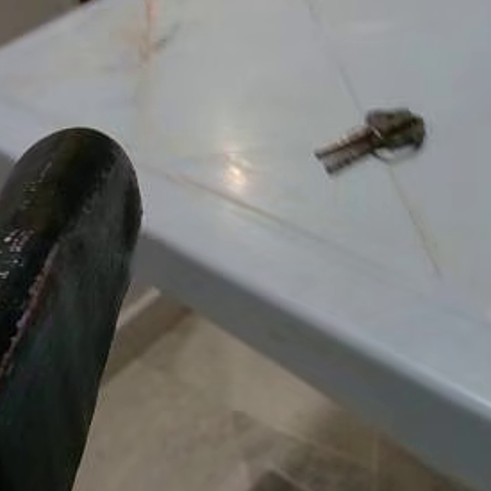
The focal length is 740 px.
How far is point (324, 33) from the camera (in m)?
0.441
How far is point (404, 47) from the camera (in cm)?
40.8
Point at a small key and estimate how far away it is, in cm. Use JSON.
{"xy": [390, 127], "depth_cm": 33.3}
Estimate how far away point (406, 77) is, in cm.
37.8
